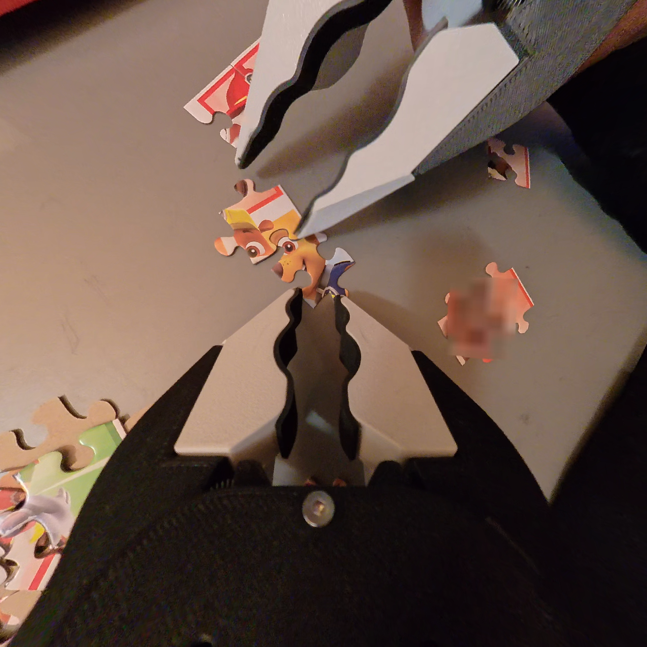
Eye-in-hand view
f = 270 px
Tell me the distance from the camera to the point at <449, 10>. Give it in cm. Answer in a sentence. The photo places the point at <449, 10> at a depth of 9.2 cm.
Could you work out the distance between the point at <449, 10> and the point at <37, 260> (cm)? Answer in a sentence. The straight-line distance between the point at <449, 10> and the point at <37, 260> is 19.1 cm.
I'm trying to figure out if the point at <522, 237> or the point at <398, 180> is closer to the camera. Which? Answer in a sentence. Between the point at <522, 237> and the point at <398, 180>, the one more in the foreground is the point at <398, 180>.
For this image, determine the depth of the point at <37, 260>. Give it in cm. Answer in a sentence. The estimated depth of the point at <37, 260> from the camera is 12.3 cm.
